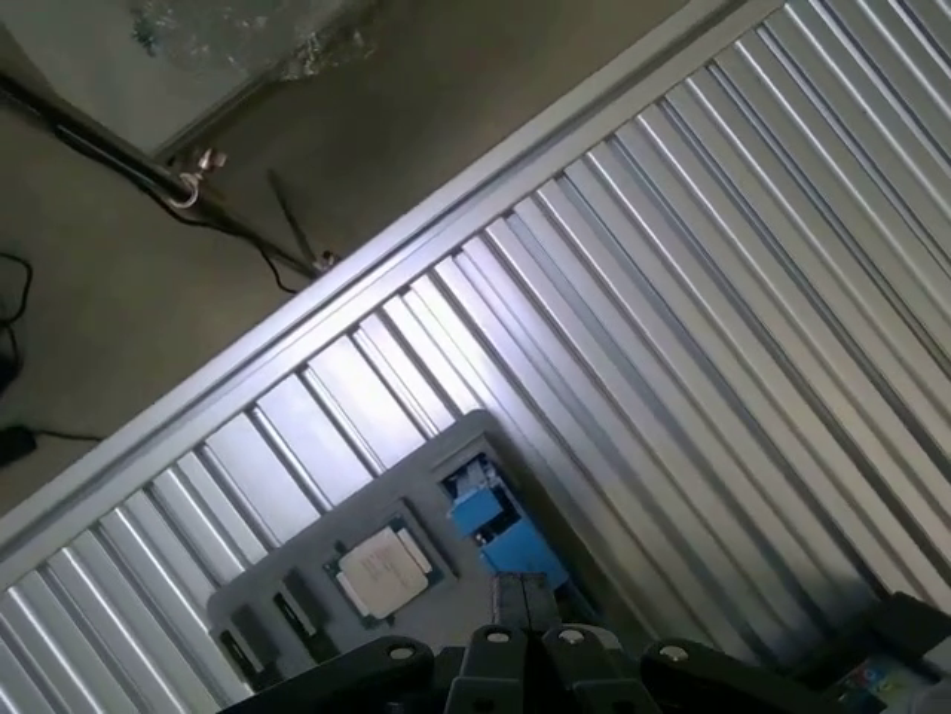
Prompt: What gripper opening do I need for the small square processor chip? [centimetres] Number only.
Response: 4.9

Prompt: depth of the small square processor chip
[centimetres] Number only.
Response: 33.0

